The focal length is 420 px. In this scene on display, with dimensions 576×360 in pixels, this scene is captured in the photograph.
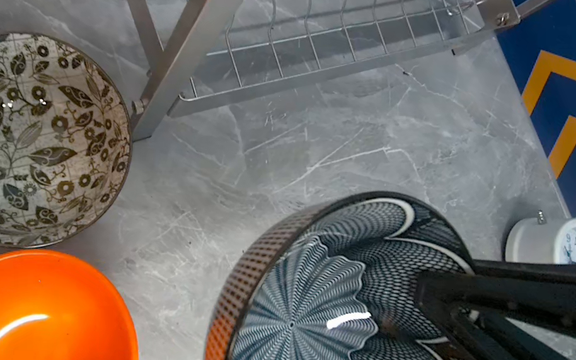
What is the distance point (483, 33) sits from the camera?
1.475 feet

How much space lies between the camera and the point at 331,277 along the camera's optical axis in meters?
0.188

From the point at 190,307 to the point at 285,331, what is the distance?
0.138 metres

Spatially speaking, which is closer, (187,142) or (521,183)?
(187,142)

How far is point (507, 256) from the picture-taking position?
1.567ft

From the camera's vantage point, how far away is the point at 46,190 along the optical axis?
249 millimetres

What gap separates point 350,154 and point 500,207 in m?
0.191

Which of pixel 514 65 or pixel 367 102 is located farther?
pixel 514 65

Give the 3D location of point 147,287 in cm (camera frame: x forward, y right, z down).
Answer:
(28.4, -10.0, 7.0)

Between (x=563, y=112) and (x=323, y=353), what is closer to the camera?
(x=323, y=353)

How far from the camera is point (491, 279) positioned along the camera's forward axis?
0.551ft

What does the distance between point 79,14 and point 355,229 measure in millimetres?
260

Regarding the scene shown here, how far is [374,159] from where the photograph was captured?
421 millimetres

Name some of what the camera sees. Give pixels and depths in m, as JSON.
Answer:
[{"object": "small white clock", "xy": [559, 241], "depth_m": 0.452}]

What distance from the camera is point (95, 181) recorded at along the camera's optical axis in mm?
254

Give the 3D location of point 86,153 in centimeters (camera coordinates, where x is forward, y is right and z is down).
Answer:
(26.2, -13.5, -1.7)

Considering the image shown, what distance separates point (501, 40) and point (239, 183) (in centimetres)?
47.1

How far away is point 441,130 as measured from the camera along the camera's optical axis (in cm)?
47.7
